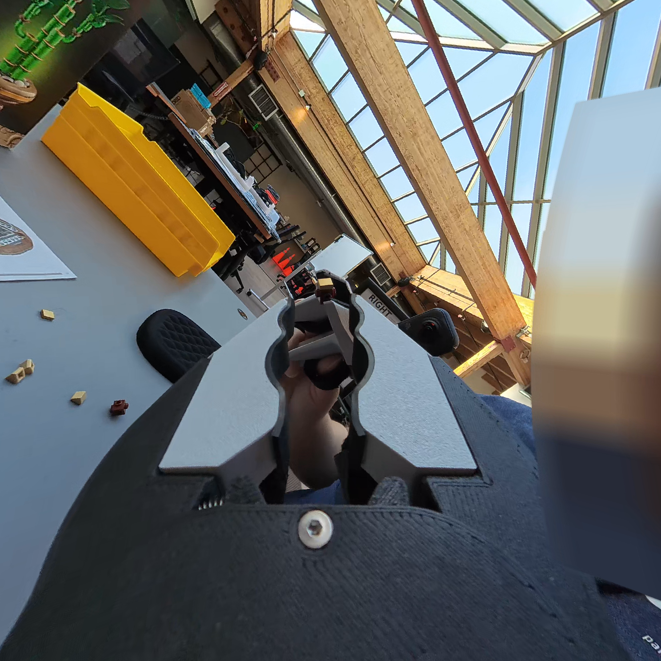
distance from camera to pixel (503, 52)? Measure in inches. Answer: 191.8
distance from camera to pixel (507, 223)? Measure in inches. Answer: 190.7
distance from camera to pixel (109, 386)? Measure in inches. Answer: 10.1
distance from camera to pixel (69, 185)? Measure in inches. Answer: 16.1
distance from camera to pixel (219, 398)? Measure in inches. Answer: 3.1
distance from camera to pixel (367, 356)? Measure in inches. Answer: 3.8
